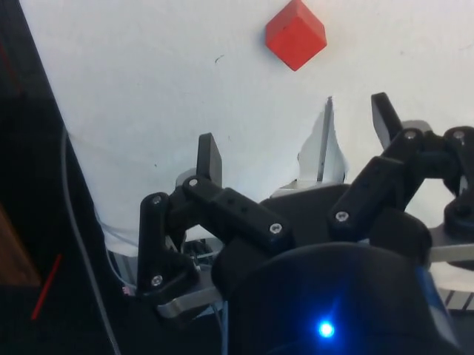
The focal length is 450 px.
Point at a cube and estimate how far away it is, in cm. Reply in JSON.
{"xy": [295, 34], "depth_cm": 49.3}
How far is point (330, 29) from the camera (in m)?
0.540
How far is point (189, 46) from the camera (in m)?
0.569
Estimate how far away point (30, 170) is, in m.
1.318
